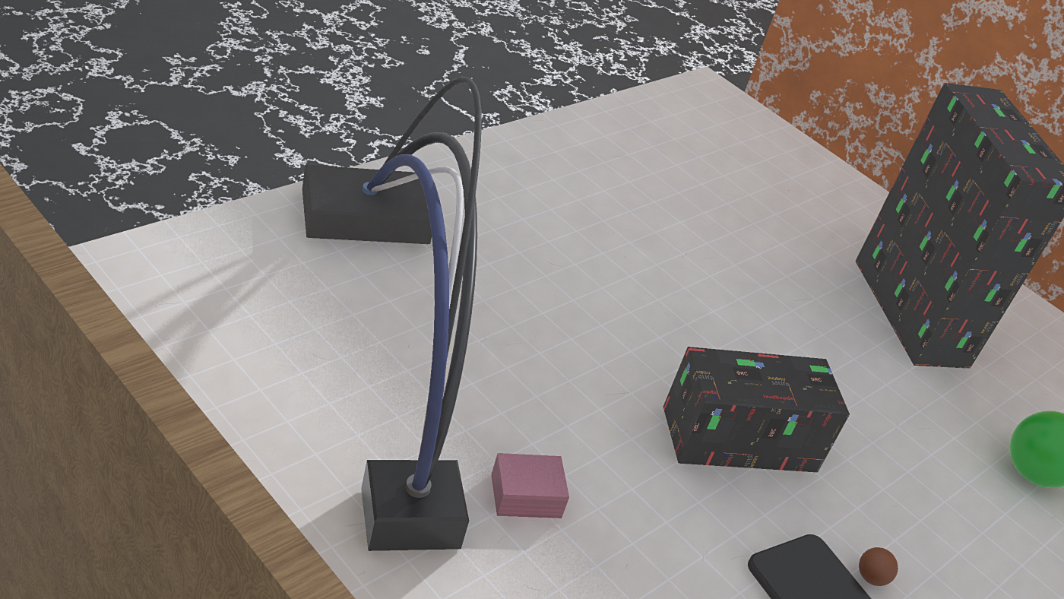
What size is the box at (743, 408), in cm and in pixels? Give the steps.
Actual size ≈ 14.9 cm
Edge pixels: (664, 403), (848, 416)
Size in pixels = sqrt((848 - 664)^2 + (416 - 403)^2) = 184 px
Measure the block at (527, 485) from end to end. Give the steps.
Actual size ≈ 5.5 cm
Edge pixels: (493, 484), (566, 487)
Size in pixels = sqrt((566 - 493)^2 + (487 - 484)^2) = 73 px
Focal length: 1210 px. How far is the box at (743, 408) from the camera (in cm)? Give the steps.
Depth = focal length * actual size / size in pixels = 1210 * 14.9 / 184 = 98.0 cm
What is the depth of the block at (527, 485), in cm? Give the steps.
Depth = focal length * actual size / size in pixels = 1210 * 5.5 / 73 = 91.2 cm
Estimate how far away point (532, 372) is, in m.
1.027
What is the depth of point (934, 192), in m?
1.136
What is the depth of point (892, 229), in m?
1.201
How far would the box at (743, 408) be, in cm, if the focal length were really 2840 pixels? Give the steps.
Depth = focal length * actual size / size in pixels = 2840 * 14.9 / 184 = 230.0 cm
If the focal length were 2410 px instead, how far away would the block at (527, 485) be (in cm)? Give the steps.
Depth = focal length * actual size / size in pixels = 2410 * 5.5 / 73 = 181.6 cm
